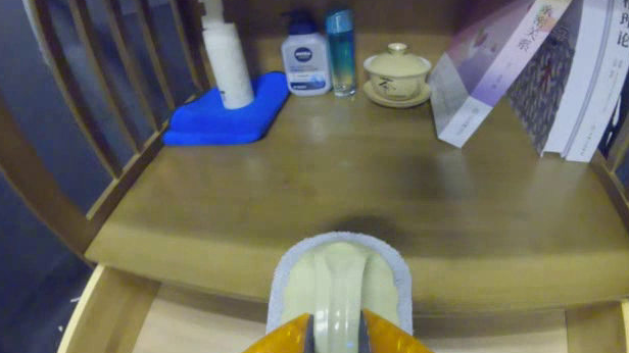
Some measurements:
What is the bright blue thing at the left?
It looks like a folded blue cloth.
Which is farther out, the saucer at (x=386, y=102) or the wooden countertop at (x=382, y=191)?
The saucer.
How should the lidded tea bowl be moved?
Lift it gently by its saucer and keep it level so the lid doesn't slide off.
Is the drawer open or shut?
The drawer is open.
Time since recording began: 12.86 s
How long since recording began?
It has been 12.86 s since recording began.
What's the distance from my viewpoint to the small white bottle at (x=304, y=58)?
Approx. 40.4cm.
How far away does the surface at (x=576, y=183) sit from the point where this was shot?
Approx. 25.3cm.
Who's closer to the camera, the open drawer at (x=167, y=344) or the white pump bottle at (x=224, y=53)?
The open drawer.
